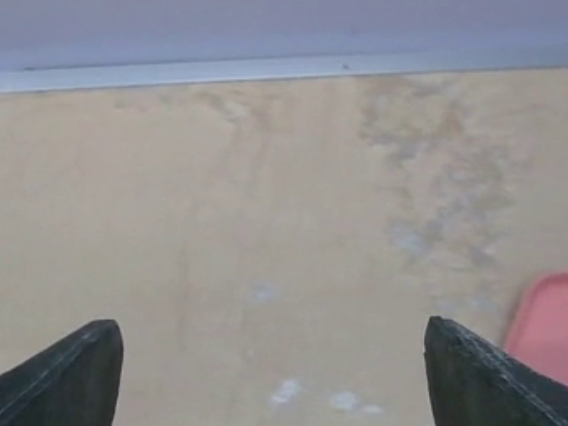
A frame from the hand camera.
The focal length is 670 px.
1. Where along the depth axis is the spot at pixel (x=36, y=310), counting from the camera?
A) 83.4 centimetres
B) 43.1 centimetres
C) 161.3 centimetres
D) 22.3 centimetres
B
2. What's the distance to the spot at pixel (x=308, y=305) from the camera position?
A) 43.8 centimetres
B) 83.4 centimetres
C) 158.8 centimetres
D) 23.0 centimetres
A
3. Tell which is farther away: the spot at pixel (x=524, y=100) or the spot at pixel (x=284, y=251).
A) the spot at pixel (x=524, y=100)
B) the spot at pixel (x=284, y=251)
A
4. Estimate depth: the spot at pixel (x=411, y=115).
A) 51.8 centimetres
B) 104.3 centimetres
A
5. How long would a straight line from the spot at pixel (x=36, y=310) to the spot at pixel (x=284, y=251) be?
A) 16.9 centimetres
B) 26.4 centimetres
A
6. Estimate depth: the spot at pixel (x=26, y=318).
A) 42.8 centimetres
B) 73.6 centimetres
A
